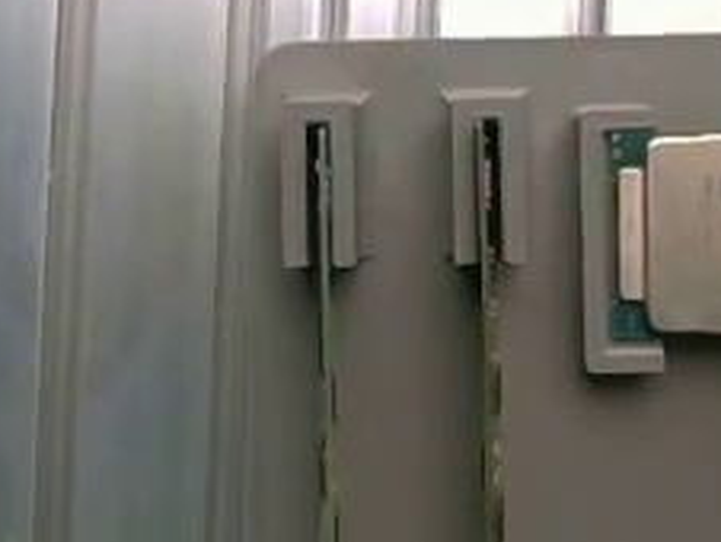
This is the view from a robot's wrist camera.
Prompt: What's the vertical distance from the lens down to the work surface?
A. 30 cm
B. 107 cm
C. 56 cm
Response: A

